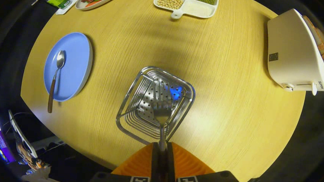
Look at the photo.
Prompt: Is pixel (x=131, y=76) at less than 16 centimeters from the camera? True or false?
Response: false

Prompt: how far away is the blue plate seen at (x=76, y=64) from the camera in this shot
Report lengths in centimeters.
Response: 26.4 centimeters

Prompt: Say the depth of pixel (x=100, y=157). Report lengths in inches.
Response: 10.1 inches

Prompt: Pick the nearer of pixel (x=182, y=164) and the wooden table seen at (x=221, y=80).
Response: pixel (x=182, y=164)

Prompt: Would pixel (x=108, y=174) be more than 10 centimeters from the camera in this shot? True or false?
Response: false

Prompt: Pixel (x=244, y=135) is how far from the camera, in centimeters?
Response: 22.3 centimeters

